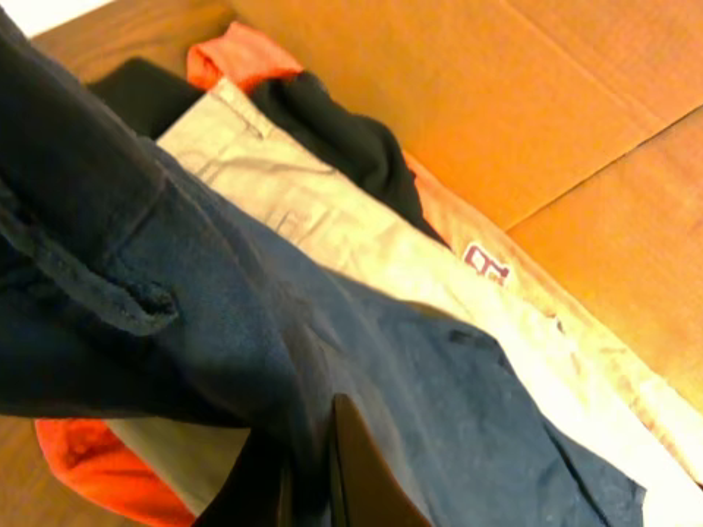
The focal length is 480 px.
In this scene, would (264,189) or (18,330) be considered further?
(264,189)

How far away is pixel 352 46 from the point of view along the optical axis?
1.348ft

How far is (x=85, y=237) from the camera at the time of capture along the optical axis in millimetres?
85

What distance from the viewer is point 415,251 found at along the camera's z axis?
1.247 ft

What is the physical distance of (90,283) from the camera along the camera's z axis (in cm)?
8.6

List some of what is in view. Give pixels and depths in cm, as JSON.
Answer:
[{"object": "navy shorts", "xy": [63, 264], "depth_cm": 8.5}, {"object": "cardboard box", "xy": [605, 132], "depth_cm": 35.5}, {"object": "red garment", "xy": [233, 59], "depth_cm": 40.0}]

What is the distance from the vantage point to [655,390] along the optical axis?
482mm

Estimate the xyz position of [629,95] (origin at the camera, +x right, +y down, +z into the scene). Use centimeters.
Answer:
(18.4, -11.2, 33.1)

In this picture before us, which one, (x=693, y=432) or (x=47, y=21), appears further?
(x=693, y=432)

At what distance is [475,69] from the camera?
1.218 ft

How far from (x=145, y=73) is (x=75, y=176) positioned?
0.328m

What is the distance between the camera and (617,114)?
1.124 ft

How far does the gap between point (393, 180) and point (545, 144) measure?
121 millimetres

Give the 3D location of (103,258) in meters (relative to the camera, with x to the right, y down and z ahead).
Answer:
(-0.047, -0.001, 0.087)

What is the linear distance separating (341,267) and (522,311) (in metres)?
0.176

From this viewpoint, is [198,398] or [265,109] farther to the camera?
[265,109]

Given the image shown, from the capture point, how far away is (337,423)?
0.270 ft

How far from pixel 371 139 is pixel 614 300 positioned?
26.8 cm
